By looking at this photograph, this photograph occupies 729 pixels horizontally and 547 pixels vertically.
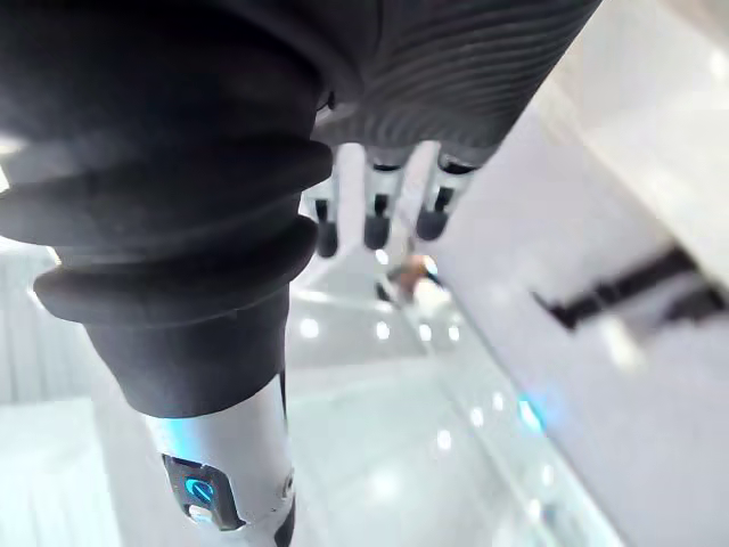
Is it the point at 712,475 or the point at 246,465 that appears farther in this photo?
the point at 712,475

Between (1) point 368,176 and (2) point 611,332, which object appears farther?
(2) point 611,332

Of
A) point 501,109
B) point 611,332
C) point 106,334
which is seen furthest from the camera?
point 611,332

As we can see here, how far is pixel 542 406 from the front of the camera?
2.011ft

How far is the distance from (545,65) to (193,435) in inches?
3.94

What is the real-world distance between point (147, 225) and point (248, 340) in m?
0.03

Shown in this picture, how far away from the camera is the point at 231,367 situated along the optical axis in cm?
6.3

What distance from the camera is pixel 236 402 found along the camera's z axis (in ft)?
0.22

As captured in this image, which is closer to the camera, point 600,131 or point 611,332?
point 600,131

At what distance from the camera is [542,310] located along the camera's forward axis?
60.6 centimetres

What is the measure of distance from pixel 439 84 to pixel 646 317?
2.072 feet

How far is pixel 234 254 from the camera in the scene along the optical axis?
5.1cm

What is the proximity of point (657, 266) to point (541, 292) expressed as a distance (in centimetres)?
15.9

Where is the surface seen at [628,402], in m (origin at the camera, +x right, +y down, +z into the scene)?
(0.436, 0.187, 0.542)

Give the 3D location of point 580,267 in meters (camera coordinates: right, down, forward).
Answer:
(0.368, -0.029, 0.557)

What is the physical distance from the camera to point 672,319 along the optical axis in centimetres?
50.0

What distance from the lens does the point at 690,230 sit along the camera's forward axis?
0.43 meters

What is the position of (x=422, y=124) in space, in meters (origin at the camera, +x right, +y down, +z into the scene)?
(0.015, -0.035, 0.076)

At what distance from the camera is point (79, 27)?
3.0 cm

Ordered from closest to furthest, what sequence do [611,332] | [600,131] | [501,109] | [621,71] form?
[501,109] → [621,71] → [600,131] → [611,332]

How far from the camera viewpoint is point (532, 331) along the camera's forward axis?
0.62 m

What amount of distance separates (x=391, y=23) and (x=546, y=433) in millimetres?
724

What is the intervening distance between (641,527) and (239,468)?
75.2 centimetres
